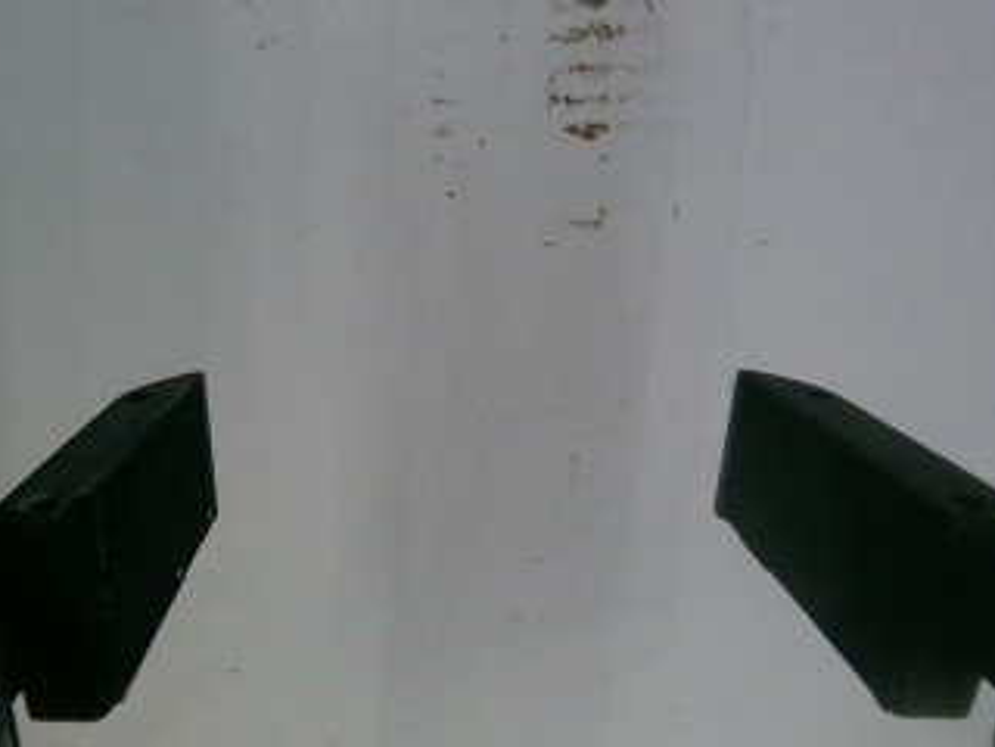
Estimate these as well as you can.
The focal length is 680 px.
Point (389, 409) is 0.0cm above the table.
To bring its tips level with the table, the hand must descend 14.2cm.
